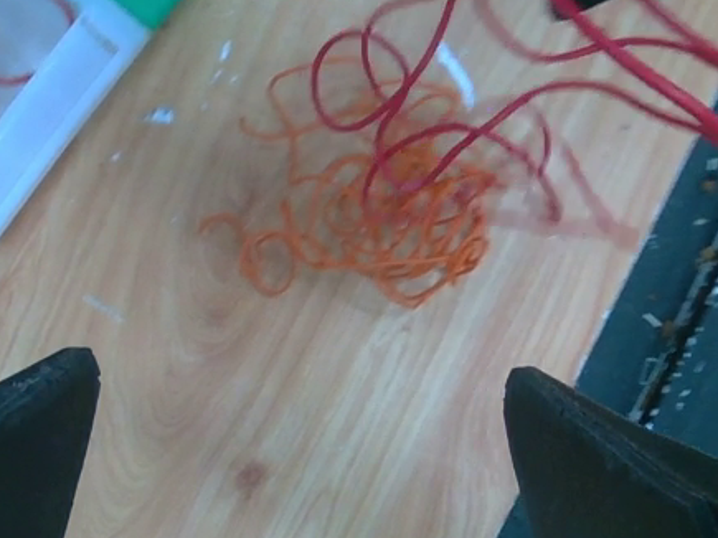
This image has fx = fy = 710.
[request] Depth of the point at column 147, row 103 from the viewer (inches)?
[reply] about 12.8 in
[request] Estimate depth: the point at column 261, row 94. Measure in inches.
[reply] about 12.9 in
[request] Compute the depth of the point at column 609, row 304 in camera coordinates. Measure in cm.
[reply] about 33.5 cm
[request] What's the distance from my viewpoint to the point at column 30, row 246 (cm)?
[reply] about 32.3 cm
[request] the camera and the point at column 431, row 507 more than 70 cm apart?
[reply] nope
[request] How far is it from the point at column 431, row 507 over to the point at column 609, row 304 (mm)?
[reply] about 124 mm
